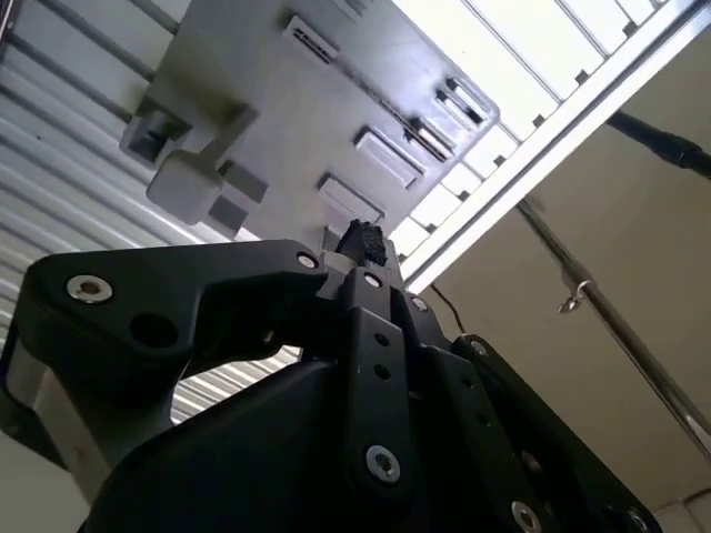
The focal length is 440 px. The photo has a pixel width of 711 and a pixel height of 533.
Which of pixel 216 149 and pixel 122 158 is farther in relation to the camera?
pixel 122 158

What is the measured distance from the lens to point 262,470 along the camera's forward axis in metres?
0.061

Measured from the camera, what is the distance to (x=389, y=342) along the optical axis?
9.2 centimetres

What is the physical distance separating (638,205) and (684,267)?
11.70 inches

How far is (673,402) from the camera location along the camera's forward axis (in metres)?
0.381

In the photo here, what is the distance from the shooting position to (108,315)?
67mm

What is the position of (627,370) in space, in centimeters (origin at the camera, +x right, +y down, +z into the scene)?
(100.8, 38.7, 160.9)

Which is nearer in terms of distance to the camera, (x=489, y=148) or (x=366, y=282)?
(x=366, y=282)

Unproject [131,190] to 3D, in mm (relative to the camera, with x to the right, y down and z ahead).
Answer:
(-188, -64, 368)

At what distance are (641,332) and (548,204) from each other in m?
0.654

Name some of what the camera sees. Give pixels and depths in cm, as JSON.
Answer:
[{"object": "pale tray", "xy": [279, 123], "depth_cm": 33.2}]

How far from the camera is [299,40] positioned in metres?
0.282

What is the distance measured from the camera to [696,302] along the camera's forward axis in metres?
1.408

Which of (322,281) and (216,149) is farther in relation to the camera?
(216,149)

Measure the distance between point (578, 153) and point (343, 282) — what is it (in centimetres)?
122.1

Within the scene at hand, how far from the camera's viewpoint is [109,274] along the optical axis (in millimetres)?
74

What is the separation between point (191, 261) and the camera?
0.288ft

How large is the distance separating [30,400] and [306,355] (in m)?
0.055
